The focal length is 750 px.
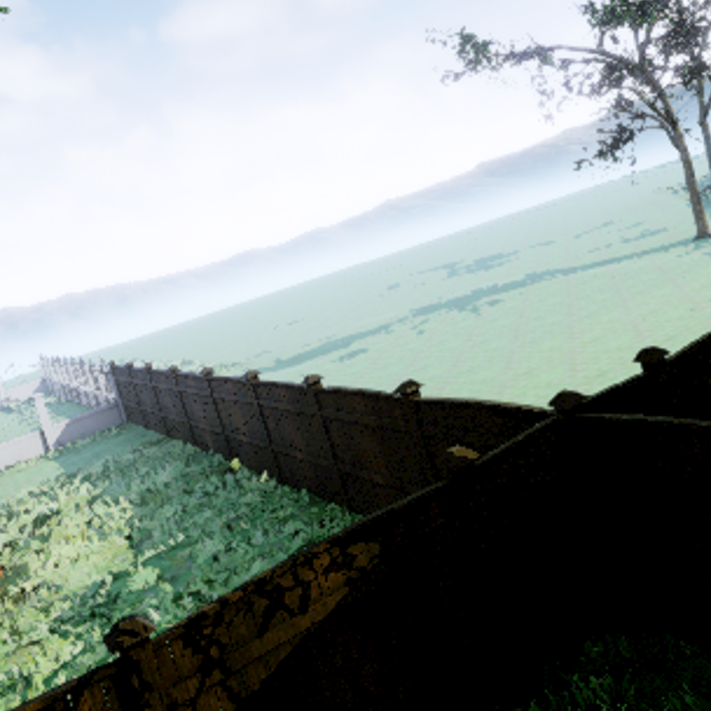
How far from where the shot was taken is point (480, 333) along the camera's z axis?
88.3 ft

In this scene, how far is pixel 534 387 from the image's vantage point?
716 inches

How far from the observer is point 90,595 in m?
14.3

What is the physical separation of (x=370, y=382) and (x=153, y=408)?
25.7ft

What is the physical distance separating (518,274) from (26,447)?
25.7 m

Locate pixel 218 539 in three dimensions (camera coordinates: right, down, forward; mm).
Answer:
(-2552, 3321, 14945)

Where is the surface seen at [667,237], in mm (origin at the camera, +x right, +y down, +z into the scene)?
(16125, -6241, 37498)

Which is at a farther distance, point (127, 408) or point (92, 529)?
point (127, 408)

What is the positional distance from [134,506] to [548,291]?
1976 centimetres

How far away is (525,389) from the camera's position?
1826cm

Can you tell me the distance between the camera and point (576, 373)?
59.8 feet

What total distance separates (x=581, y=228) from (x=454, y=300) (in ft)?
82.2

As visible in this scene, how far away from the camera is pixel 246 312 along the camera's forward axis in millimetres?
80132

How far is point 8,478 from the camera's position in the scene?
2779 centimetres

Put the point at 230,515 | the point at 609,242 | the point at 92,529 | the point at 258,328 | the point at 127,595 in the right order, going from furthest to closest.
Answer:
the point at 258,328 > the point at 609,242 > the point at 92,529 > the point at 230,515 > the point at 127,595

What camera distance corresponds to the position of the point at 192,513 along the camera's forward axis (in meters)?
16.8

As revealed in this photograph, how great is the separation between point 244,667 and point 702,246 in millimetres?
29842

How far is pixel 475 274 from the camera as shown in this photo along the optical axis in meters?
48.4

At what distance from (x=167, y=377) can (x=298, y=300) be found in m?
51.1

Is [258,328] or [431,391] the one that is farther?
[258,328]

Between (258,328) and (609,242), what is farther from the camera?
(258,328)

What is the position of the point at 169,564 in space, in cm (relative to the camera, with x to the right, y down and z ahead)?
(-336, 366, 1452)

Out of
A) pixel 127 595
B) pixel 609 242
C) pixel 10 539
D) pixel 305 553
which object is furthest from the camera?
pixel 609 242
